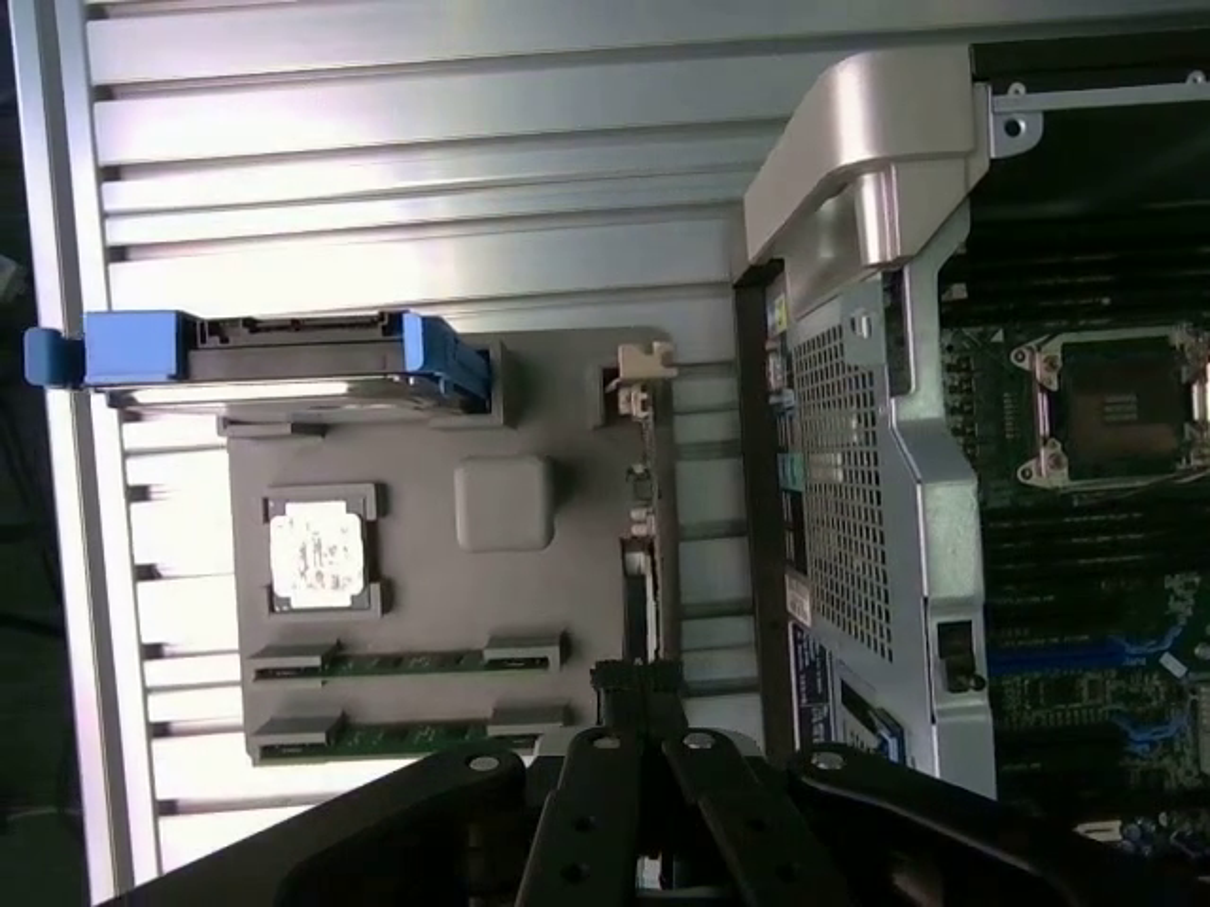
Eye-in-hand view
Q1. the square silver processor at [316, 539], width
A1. 44 mm.

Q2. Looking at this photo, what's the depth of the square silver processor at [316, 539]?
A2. 349 mm.

